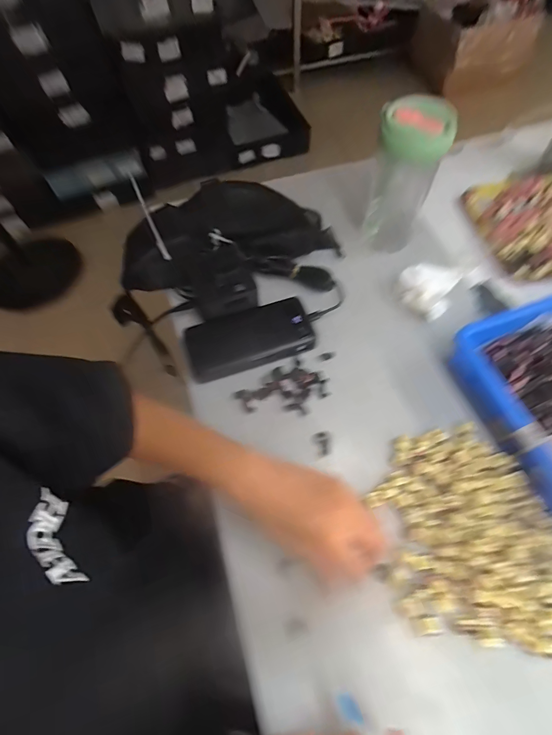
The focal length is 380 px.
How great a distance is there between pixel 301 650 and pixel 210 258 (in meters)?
0.447

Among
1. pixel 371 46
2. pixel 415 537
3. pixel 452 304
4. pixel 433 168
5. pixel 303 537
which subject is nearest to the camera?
pixel 303 537

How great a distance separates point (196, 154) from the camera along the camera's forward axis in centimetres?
184.6

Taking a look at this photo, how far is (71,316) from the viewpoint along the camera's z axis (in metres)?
1.612

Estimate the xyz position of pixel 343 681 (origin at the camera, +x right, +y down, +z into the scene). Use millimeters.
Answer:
(55, 259, 314)

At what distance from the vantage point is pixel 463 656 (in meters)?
0.326

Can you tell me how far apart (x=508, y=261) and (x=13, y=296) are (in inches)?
69.04

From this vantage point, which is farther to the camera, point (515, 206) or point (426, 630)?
point (515, 206)

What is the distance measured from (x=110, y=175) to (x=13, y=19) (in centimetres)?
51.1

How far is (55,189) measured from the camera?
1.630m

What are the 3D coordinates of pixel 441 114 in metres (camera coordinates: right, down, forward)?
(0.179, -0.274, 0.413)

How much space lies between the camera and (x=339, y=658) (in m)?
0.325

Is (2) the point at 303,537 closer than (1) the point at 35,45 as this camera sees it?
Yes

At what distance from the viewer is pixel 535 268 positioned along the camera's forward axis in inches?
20.20

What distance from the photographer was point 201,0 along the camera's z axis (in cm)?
119.4

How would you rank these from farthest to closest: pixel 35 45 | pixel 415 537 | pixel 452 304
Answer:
pixel 35 45 > pixel 452 304 > pixel 415 537

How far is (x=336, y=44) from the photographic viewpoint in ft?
6.692

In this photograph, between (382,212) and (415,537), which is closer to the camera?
(415,537)

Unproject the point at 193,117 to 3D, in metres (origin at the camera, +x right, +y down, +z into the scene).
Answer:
(-0.339, -1.031, 1.570)

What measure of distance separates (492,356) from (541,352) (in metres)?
0.055

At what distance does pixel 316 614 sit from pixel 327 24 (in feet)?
8.217

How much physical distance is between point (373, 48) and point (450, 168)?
204.5 cm

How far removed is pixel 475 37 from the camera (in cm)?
186.5
